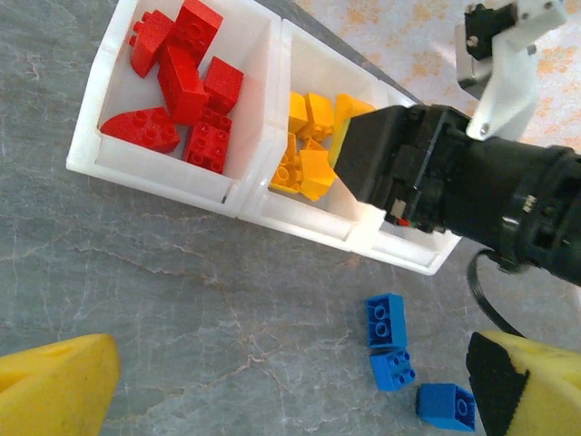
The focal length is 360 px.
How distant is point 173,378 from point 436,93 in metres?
0.604

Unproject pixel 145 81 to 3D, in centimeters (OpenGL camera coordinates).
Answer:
(-12.1, 11.8, -30.6)

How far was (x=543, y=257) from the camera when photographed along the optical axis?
0.514ft

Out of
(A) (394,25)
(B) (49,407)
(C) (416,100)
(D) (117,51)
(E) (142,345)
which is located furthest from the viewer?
(C) (416,100)

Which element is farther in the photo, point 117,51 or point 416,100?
point 416,100

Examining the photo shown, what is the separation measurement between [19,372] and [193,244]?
8.30 inches

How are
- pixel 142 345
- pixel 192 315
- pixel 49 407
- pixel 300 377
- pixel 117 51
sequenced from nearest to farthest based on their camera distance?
pixel 49 407 → pixel 117 51 → pixel 142 345 → pixel 192 315 → pixel 300 377

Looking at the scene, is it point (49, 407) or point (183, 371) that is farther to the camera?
point (183, 371)

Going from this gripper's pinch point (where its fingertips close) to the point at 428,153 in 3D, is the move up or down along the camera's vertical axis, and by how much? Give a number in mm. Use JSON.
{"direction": "up", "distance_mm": 67}

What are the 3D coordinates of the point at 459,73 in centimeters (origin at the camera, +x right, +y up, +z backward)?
(9.5, 8.0, -19.5)

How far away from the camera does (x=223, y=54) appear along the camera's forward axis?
1.105ft

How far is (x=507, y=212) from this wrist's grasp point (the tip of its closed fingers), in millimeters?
129

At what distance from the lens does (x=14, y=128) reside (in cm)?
23.8

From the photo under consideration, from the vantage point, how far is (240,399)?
0.850 feet

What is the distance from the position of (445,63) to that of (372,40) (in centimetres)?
12.5

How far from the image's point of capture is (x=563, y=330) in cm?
59.8

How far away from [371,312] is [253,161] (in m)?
0.201

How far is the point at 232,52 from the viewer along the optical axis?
0.335 meters

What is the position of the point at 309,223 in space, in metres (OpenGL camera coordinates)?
(0.020, -0.004, -0.305)

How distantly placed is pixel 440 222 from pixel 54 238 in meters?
0.238

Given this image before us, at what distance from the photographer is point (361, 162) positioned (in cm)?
21.6

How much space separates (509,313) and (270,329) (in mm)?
409

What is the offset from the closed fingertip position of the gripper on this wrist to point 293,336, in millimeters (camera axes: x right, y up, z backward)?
(5, -65, -209)

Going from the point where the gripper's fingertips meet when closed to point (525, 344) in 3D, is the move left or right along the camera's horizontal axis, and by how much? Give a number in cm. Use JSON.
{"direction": "right", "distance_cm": 5.4}

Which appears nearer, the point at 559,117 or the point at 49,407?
the point at 49,407

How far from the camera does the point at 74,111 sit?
26.5 centimetres

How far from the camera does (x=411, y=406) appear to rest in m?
0.349
